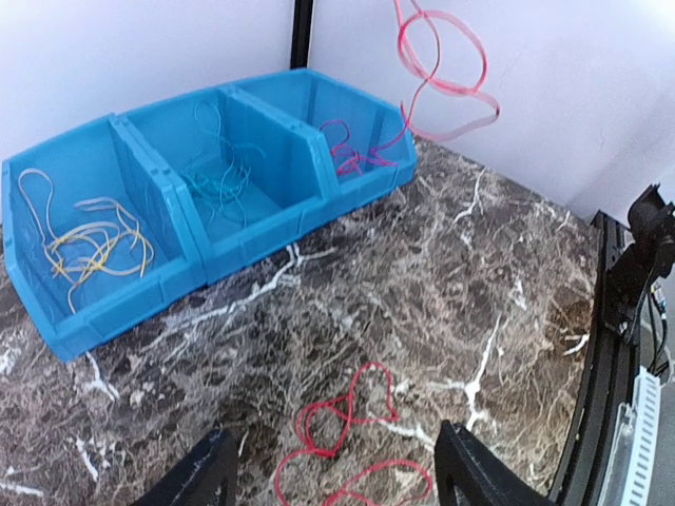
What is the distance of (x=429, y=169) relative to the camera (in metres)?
0.552

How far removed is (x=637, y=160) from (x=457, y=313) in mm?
479

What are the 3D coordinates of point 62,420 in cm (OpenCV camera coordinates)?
(-22.5, 14.0, 22.6)

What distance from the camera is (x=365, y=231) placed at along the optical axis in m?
0.430

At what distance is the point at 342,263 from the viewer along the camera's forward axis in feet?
1.277

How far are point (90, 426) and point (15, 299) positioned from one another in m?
0.190

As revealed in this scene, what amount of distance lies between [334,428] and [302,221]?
200 mm

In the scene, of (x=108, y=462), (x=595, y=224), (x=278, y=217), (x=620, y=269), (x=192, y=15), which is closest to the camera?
(x=108, y=462)

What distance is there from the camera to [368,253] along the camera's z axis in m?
0.403

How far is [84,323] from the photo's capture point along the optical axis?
236mm

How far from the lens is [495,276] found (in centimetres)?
39.8

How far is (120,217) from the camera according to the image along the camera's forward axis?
0.390 meters

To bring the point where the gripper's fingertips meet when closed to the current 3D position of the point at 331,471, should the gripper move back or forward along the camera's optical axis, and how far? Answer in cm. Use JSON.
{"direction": "forward", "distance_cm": 14.5}

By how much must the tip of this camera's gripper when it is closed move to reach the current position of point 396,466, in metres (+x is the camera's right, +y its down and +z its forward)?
(0.049, 0.109, 0.151)

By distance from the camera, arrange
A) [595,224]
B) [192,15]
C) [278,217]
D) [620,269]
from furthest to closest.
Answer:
[595,224]
[192,15]
[620,269]
[278,217]

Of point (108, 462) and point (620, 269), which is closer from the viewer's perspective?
point (108, 462)

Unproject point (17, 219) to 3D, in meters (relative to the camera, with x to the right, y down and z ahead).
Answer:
(-0.285, -0.032, 0.245)

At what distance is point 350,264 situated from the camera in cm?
38.9

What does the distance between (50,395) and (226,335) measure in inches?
7.07

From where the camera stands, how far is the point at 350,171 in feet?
1.683

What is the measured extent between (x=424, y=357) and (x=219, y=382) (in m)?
0.182

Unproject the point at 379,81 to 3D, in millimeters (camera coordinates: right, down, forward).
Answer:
(107, -366, 703)

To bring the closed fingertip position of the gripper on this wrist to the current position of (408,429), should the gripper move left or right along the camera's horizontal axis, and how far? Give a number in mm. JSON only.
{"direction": "right", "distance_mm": 62}

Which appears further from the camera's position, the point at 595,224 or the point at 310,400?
the point at 595,224

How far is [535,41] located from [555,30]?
0.143 ft

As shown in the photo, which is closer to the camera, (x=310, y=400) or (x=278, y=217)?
(x=310, y=400)

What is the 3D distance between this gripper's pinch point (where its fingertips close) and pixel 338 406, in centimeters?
19.6
